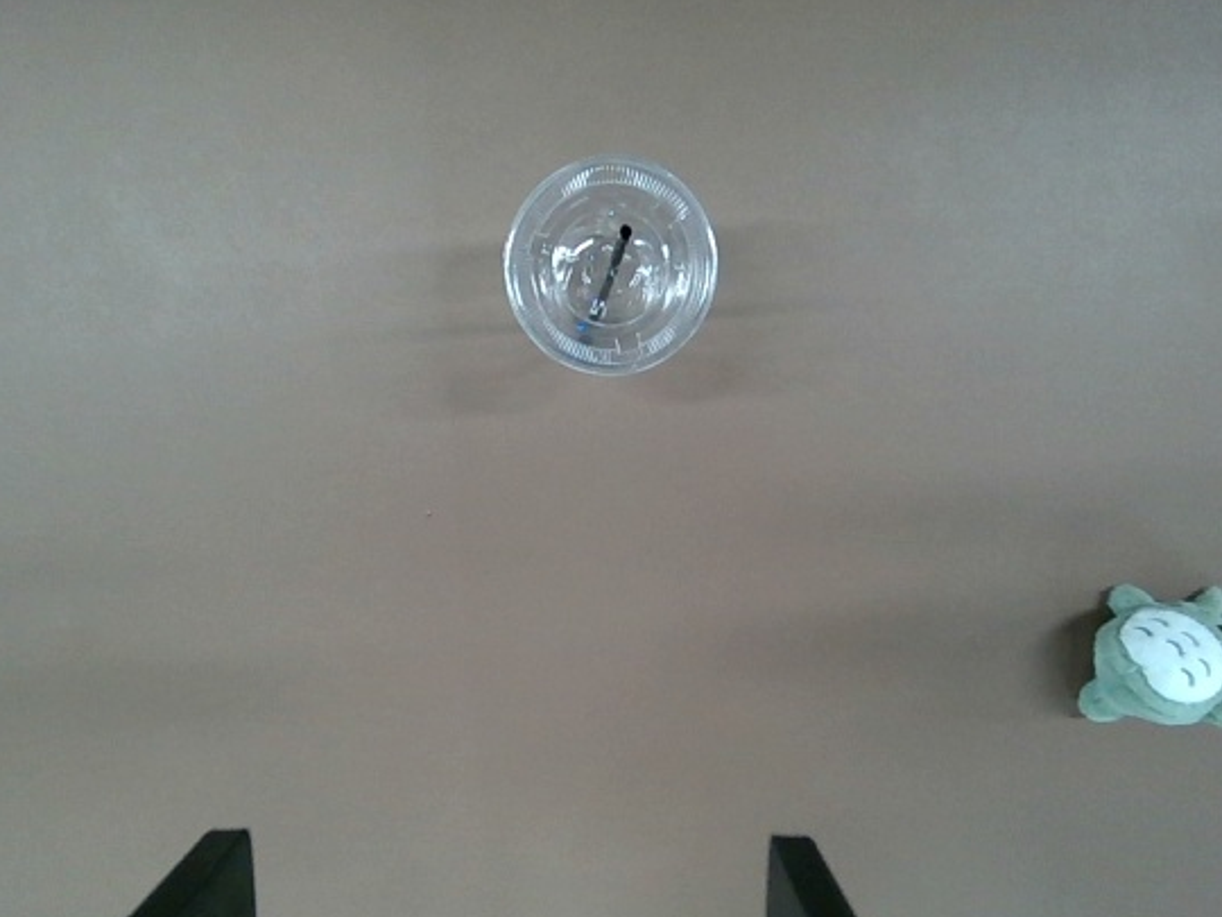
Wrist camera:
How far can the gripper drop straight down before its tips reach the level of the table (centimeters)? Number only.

41.8

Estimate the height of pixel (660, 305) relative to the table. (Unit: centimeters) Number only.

14.0

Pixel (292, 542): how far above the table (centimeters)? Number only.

0.0

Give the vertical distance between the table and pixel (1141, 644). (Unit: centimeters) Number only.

5.3

